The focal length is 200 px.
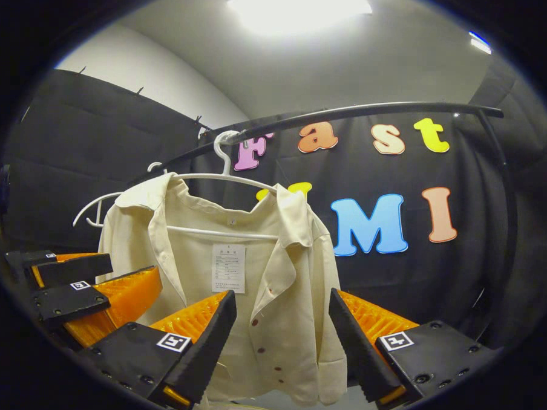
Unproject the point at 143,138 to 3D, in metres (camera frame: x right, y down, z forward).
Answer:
(-0.752, -0.437, 0.875)

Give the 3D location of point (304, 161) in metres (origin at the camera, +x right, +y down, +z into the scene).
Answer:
(0.165, -0.268, 1.009)

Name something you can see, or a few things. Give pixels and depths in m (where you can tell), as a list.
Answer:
- cream button-front shirt (264, 291): 0.266 m
- black rail (354, 112): 0.220 m
- upright post (511, 218)
- white hanger (224, 177)

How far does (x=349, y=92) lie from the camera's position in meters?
1.967

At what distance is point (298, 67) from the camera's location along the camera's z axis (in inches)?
67.85

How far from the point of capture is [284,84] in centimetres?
206.0

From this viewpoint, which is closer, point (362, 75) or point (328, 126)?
point (328, 126)

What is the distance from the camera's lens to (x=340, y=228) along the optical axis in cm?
82.7

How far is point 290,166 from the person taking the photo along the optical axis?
1.028 m

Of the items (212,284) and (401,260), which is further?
(401,260)

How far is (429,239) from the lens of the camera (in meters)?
0.647

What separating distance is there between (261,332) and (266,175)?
90.2cm

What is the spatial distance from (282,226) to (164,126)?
1202mm

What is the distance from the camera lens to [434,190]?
0.695m

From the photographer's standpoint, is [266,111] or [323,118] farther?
[266,111]

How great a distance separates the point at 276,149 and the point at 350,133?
17.52 inches

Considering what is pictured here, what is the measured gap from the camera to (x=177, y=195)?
11.23 inches

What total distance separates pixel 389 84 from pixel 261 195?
2.270 metres
